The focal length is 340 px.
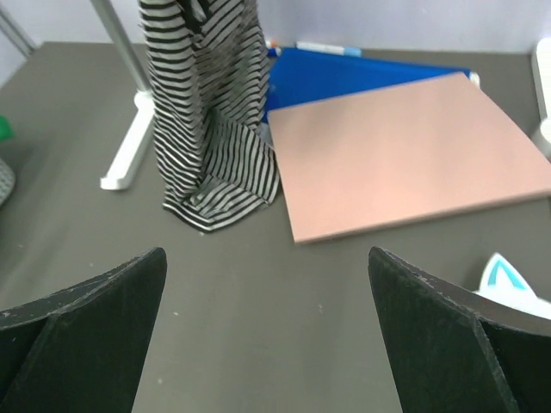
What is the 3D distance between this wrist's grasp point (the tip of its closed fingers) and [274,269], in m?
0.26

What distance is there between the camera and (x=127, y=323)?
0.357 ft

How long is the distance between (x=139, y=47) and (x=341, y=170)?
0.56 m

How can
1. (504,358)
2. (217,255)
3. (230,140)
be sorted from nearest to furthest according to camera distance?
(504,358)
(217,255)
(230,140)

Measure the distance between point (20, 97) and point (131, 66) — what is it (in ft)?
1.13

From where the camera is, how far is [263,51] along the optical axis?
1.561ft

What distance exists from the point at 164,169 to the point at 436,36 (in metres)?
0.48

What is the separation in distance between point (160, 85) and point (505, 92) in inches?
19.07

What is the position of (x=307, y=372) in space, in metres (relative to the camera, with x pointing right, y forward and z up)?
(0.033, 0.343, -0.166)

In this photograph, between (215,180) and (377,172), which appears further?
(215,180)

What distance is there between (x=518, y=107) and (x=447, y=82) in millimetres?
104

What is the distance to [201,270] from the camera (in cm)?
42.0

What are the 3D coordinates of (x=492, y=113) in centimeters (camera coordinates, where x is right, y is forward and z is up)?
(29.0, 44.5, 12.8)

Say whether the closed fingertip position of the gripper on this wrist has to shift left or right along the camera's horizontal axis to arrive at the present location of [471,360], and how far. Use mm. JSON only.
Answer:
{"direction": "right", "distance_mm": 47}

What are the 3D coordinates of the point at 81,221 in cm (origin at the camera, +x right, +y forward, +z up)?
(-28.4, 49.0, -1.8)

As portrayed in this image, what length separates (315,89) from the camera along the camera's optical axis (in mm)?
546

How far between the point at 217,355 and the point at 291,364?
0.267ft

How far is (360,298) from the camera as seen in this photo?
37.2 cm

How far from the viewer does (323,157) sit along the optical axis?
437mm

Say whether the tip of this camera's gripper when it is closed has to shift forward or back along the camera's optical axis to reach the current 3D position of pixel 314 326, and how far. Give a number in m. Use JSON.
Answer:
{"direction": "forward", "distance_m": 0.215}

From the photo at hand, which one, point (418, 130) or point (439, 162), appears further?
point (418, 130)

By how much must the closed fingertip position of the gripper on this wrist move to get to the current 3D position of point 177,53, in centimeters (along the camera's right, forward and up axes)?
(-8.8, 16.5, 16.6)

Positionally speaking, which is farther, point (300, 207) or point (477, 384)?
point (300, 207)

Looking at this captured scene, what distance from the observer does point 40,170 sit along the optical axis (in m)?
0.56

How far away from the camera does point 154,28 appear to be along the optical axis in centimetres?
29.5

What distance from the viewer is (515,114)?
47.0 cm

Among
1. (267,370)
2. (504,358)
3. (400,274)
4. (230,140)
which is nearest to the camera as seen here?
(504,358)
